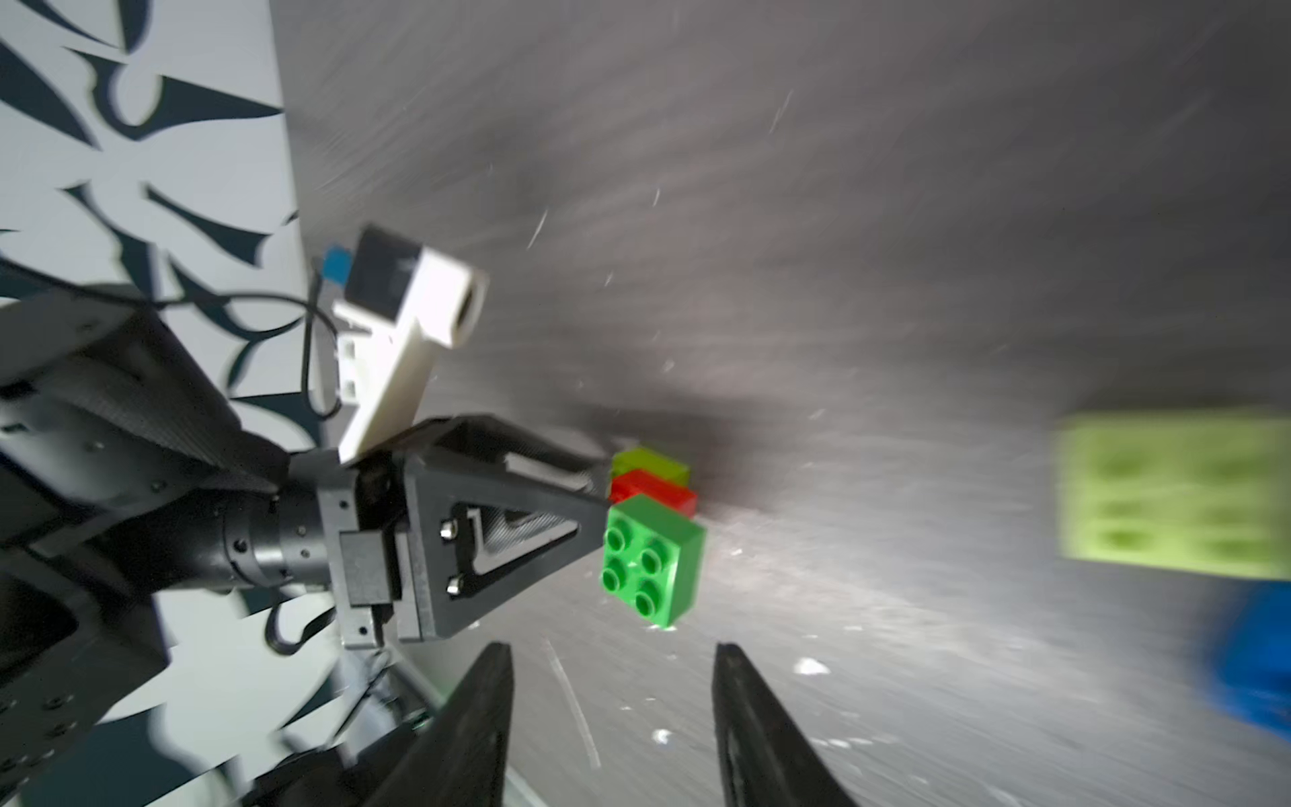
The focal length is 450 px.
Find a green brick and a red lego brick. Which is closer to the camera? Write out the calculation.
Green brick: at (652, 536), depth ≈ 15.7 cm
Red lego brick: at (639, 480), depth ≈ 19.4 cm
Comparison: 15.7 < 19.4
Closer: green brick
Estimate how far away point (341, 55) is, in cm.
39.4
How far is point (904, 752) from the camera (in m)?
0.168
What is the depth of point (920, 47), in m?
0.138
